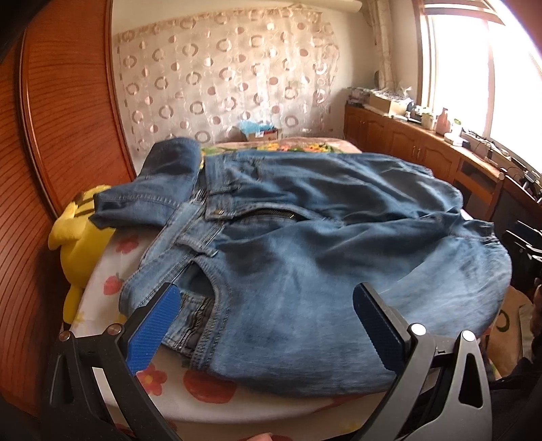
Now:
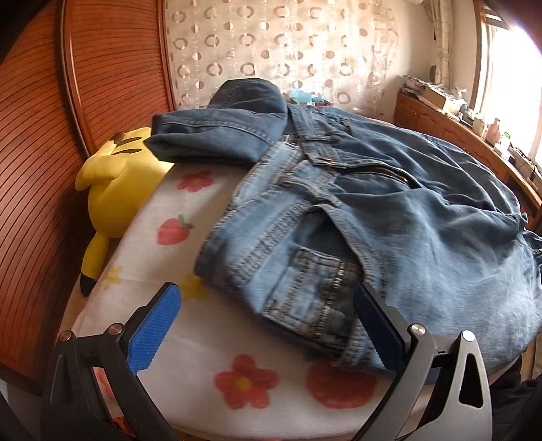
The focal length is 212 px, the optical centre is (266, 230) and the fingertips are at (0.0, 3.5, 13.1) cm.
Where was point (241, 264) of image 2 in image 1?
[139, 305]
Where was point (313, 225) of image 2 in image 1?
[192, 273]
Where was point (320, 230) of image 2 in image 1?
[198, 276]
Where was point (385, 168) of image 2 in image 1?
[268, 210]
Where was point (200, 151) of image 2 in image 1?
[126, 222]
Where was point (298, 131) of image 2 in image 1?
[207, 185]
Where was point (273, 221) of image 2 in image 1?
[163, 274]
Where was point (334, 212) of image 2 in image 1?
[205, 262]
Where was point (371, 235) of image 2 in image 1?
[232, 276]
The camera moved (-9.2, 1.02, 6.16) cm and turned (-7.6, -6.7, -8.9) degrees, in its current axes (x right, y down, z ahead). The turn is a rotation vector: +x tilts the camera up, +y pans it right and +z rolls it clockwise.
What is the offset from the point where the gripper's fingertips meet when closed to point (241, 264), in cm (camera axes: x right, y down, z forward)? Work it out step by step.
Match in image 1: (139, 305)
Lens distortion: too large to triangulate
Depth ≈ 12.1 cm
Right of the camera = (x - centre x) · depth / focal length = (241 - 266) · 12.1 / 212 = -1.4 cm
Down from the camera = (y - centre y) · depth / focal length = (264 - 230) · 12.1 / 212 = 1.9 cm
Offset = (right, down, depth) - fingertips = (-1.4, 1.9, 12.1) - (0.0, 3.5, 13.1) = (-1.4, -1.6, -1.0) cm
Between the fingers? maybe
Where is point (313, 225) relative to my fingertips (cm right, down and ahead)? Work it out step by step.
Match in image 1: (192, 273)
Lens distortion: small
Without the rotation = (192, 273) rotated by (7.6, 6.7, 8.9) degrees = (216, 234)
Disparity in x = 216 - 313 = -97 px
Pixels from centre = 216 - 266 = -50 px
Depth = (focal length · move right - pixels from centre · move ahead) / disparity = (212 · (-9.2) - (-50) · 6.16) / (-97) = (-1950.4 - (-308)) / (-97) = -1642.4 / (-97) = 16.9 cm
Right of the camera = (x - centre x) · depth / focal length = (313 - 266) · 16.9 / 212 = 3.7 cm
Down from the camera = (y - centre y) · depth / focal length = (225 - 230) · 16.9 / 212 = -0.4 cm
Offset = (right, down, depth) - fingertips = (3.7, -0.4, 16.9) - (0.0, 3.5, 13.1) = (3.7, -3.9, 3.8) cm
Between the fingers? no
